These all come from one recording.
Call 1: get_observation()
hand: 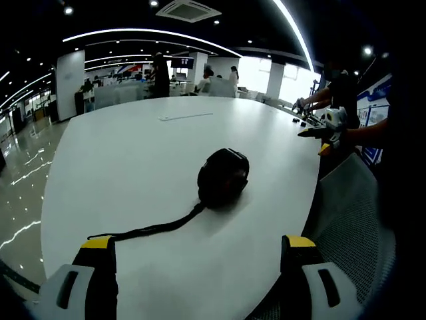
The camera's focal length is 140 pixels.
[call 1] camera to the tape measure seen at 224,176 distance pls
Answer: 0.193 metres
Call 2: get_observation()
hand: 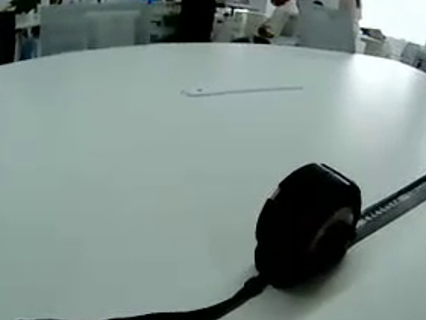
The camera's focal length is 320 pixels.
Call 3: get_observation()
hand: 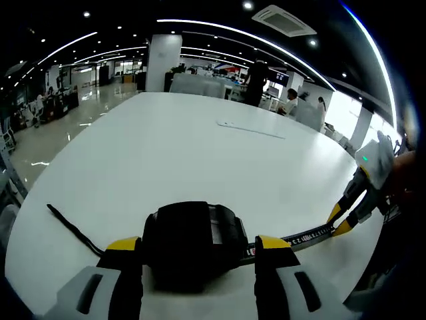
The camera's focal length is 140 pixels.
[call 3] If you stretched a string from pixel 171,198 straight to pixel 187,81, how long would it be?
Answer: 1.211 metres
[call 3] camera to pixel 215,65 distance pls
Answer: 5.212 metres
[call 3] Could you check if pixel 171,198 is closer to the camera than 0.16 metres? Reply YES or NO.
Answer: NO
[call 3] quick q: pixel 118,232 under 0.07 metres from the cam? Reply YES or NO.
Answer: NO
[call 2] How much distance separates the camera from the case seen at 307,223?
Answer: 0.202 metres
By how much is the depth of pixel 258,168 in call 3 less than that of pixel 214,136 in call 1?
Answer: 0.150 metres
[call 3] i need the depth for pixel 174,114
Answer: 0.519 metres
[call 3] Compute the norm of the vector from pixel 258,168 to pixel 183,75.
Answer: 1.174 metres
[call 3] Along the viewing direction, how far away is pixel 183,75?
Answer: 1.063 metres
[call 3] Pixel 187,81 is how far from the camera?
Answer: 1.077 metres
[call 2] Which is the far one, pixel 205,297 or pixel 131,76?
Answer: pixel 131,76
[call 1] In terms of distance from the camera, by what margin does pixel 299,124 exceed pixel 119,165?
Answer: 0.787 metres
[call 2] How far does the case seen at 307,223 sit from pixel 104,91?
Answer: 0.513 metres
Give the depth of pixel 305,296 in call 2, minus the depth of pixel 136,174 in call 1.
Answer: -0.051 metres
